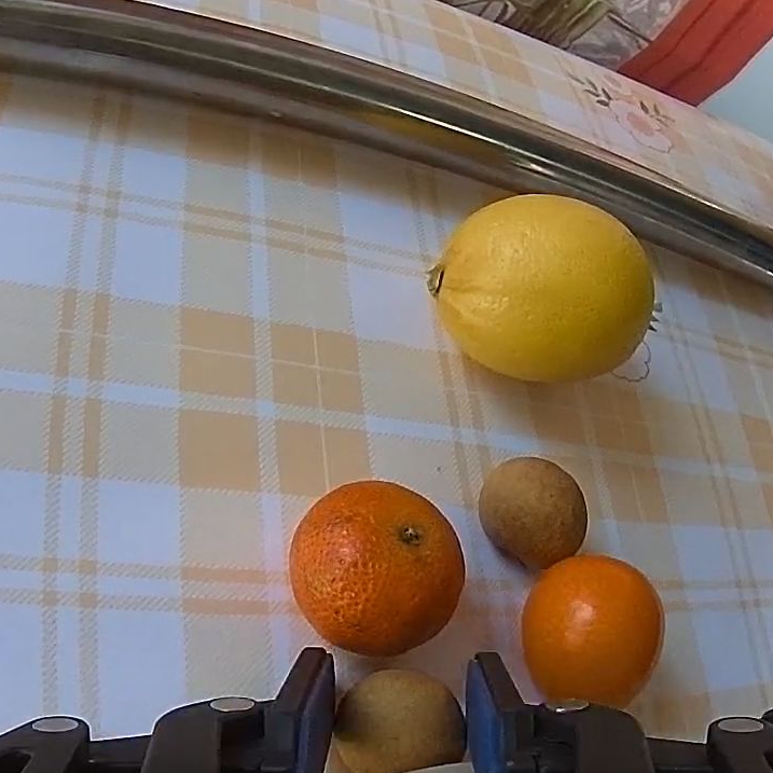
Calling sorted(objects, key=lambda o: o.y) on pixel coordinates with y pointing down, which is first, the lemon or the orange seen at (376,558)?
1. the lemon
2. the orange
1

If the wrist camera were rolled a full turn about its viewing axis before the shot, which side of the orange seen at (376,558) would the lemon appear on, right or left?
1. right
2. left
1

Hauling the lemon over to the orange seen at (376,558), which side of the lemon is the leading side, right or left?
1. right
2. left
2

